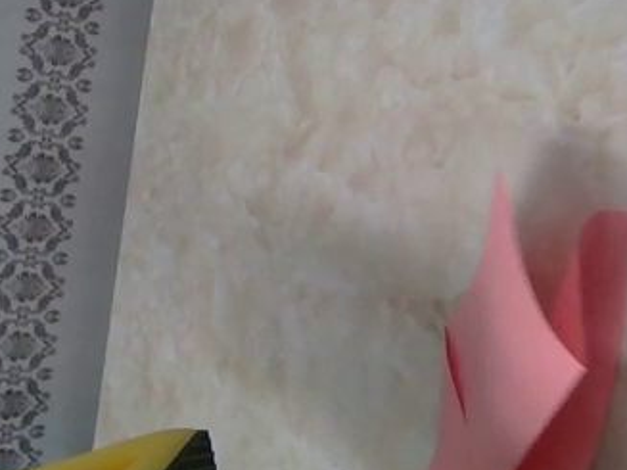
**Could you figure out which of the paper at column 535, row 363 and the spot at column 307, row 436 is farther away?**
The spot at column 307, row 436

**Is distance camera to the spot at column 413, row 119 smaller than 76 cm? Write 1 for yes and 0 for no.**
1

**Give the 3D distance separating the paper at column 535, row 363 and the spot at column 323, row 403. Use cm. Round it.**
21 cm

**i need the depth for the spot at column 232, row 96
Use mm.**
587 mm

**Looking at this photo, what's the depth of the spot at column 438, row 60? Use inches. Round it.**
15 in

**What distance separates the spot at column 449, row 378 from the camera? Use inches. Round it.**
14 in

